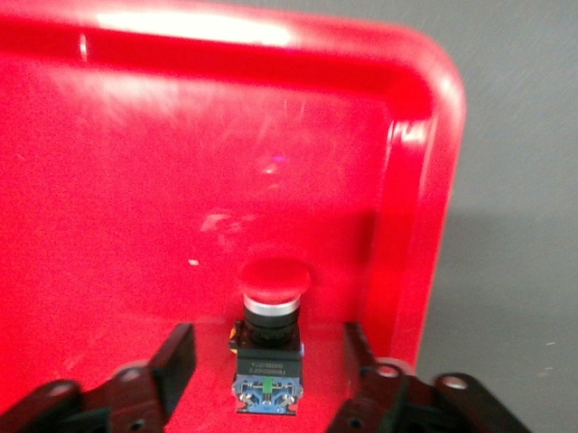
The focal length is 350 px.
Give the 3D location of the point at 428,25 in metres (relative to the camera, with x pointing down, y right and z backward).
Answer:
(-0.098, 0.068, -0.174)

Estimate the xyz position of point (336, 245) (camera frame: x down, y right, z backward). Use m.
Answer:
(0.014, 0.025, -0.196)

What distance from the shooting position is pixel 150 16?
14.7 cm

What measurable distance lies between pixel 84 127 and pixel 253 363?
5.88 inches

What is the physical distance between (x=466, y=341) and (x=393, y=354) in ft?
0.22

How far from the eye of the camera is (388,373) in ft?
0.36

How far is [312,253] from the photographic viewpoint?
0.645 feet

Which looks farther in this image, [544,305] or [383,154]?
[544,305]

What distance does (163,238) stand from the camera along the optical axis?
19.4 centimetres

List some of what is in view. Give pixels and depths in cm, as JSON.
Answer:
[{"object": "red tray", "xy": [136, 180], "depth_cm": 18.6}, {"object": "red-capped button", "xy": [269, 336], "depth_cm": 17.8}]

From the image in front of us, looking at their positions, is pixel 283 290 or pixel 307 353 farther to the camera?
pixel 307 353

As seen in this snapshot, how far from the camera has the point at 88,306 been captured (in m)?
0.20

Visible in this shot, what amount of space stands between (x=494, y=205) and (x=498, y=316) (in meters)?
0.07

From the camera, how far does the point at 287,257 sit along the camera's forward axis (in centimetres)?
19.7

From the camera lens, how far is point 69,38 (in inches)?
6.21

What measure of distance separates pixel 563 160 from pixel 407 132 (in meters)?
0.09

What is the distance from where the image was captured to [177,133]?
0.18 metres

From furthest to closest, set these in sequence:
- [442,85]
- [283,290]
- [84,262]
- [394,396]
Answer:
[84,262], [283,290], [442,85], [394,396]
